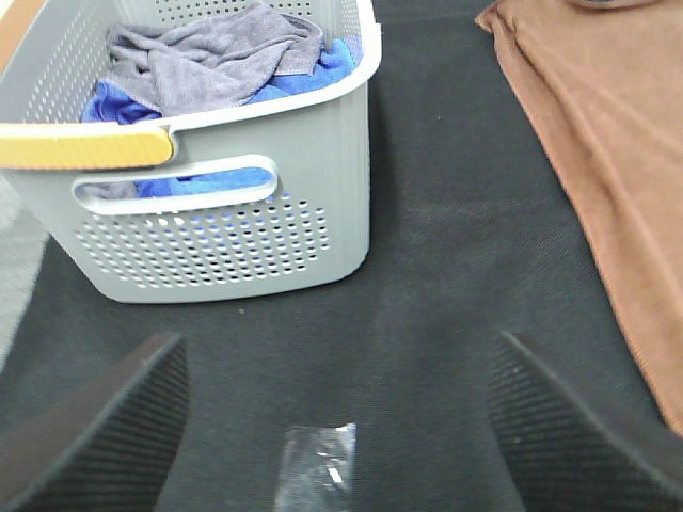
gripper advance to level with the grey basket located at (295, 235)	24.5 centimeters
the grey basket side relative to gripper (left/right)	Left
